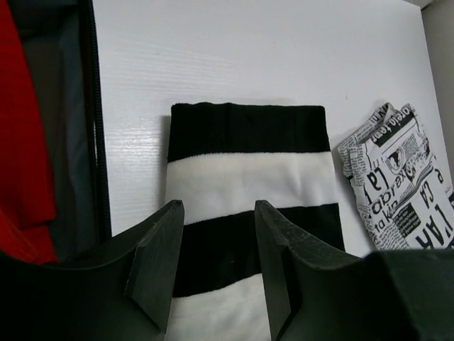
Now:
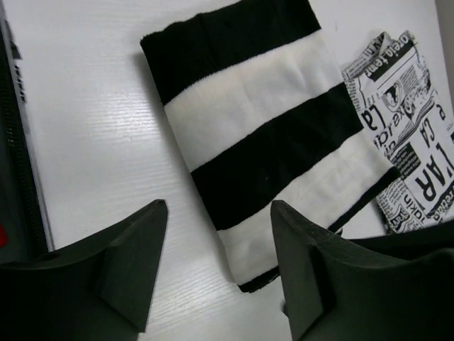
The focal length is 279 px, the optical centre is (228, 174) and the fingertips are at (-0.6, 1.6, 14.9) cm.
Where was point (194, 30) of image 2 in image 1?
[218, 113]
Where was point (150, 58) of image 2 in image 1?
[173, 121]
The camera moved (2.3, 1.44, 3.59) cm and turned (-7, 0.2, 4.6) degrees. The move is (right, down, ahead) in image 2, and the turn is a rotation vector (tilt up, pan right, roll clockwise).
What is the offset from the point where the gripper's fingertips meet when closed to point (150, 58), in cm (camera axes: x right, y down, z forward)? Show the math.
Same point in image 1: (173, 121)
Lens distortion: small
Corrected for the turn = (173, 121) rotated by (7, -0.2, -4.6) degrees = (165, 89)
Parallax in y = 89 - 58 = 31 px
Pixels from centre = 89 - 174 = -85 px
Depth = (focal length × move down - pixels from centre × move ahead) / parallax = (279 × 1.44 - (-85) × 3.59) / 31 = (401.76 - (-305.15)) / 31 = 706.91 / 31 = 22.8 cm
Right of the camera ≈ -6.5 cm
Down from the camera ≈ -9.6 cm
Offset = (right, down, depth) - fingertips = (-6.5, -9.6, 22.8) - (-0.6, 1.6, 14.9) = (-5.9, -11.2, 7.9) cm
If I closed now, would that point be between the fingertips? no
